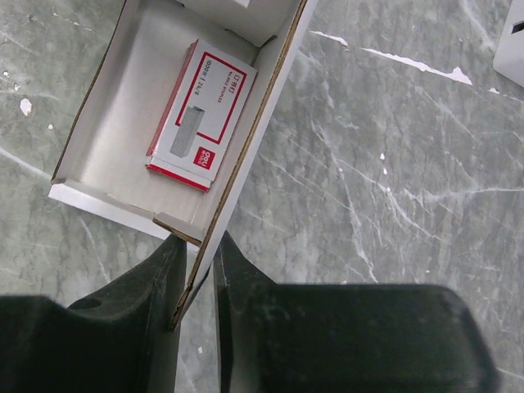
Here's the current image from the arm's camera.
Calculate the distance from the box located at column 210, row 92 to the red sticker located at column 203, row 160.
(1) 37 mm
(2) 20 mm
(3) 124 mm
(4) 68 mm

1

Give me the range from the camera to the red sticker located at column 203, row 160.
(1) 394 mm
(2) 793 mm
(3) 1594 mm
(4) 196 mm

4

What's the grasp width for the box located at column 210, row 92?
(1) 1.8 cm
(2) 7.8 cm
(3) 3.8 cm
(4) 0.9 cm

3

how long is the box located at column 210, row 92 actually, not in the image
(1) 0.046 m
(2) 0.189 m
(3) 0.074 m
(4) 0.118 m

3

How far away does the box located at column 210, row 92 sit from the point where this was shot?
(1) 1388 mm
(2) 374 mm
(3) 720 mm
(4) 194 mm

4

